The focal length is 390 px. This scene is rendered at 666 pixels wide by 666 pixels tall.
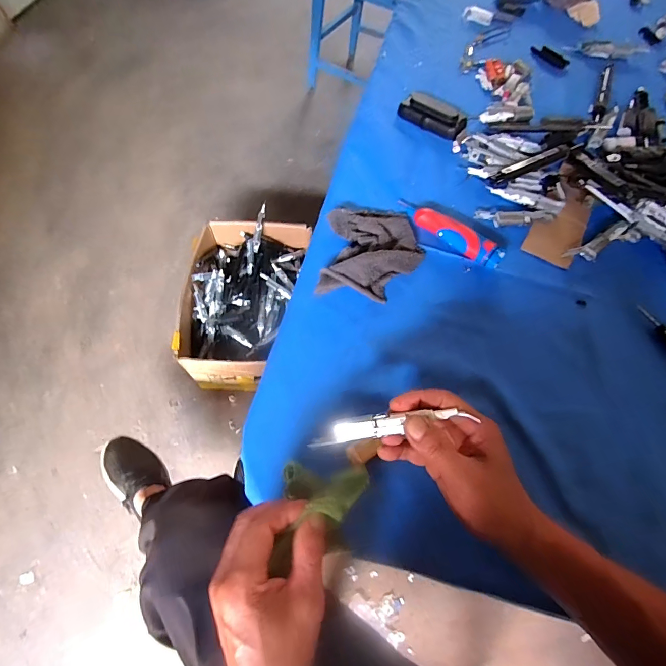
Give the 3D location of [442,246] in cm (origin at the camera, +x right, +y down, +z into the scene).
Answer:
(14.6, -11.4, 51.9)

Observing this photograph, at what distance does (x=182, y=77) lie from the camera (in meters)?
1.564

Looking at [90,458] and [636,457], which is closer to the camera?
[636,457]

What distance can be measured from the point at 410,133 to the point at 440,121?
50mm

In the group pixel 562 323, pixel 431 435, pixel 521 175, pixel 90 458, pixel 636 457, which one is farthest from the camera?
pixel 90 458

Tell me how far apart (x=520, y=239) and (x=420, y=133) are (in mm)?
243

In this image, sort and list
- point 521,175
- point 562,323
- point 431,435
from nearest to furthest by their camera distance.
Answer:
point 431,435
point 562,323
point 521,175

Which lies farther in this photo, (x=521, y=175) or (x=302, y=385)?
(x=521, y=175)

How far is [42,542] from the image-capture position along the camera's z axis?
896 millimetres

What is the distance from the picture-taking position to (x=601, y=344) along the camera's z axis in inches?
17.94

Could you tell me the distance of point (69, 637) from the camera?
2.693 ft

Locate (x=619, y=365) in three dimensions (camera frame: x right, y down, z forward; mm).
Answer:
(331, 38, 444)

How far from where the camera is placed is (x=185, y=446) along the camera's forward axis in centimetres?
101.2

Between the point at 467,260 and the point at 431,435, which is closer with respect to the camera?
the point at 431,435

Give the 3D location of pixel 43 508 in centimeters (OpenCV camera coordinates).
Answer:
(-70.9, 43.0, 93.2)

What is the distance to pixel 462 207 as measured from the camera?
1.827 ft

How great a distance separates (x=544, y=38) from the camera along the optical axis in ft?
2.510

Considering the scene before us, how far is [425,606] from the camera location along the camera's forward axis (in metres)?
0.852

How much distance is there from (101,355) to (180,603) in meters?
0.947

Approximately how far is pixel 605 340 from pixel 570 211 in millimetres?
206

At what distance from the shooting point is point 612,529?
0.368m

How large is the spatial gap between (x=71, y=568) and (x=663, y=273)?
1.268 metres

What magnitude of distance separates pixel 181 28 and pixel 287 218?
3.987 feet
